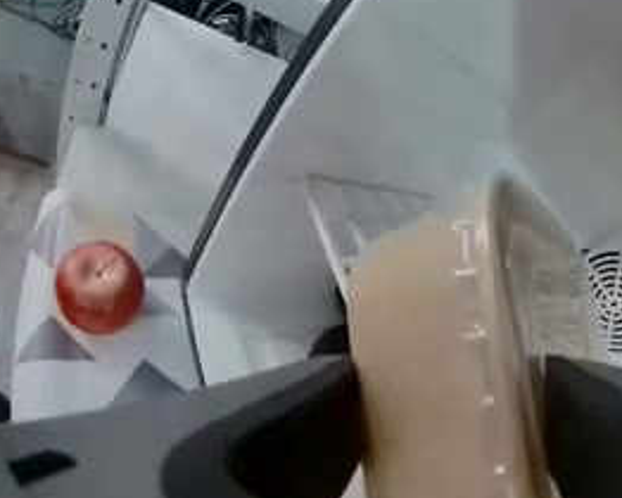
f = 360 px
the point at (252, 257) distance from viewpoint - 32.7 cm
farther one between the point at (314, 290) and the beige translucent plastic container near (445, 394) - The point at (314, 290)
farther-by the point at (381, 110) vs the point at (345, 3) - 5.9 cm
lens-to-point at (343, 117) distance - 22.2 cm
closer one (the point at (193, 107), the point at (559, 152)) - The point at (559, 152)
